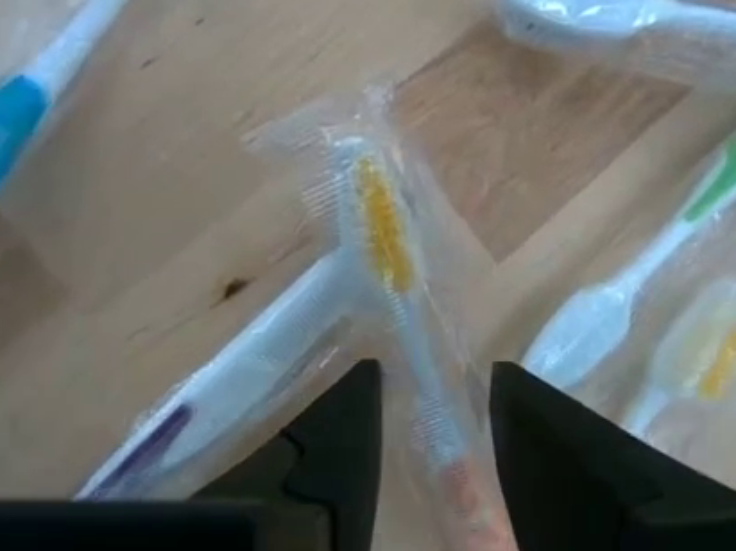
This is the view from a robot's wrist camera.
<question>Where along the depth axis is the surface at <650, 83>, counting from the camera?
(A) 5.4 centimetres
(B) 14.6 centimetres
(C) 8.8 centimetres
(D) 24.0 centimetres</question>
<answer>B</answer>
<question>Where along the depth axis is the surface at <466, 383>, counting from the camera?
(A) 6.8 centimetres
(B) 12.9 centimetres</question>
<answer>B</answer>
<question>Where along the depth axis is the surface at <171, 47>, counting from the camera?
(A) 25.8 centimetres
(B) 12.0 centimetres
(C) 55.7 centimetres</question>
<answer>B</answer>
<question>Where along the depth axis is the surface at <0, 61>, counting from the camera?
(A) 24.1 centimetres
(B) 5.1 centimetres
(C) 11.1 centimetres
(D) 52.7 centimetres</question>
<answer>C</answer>
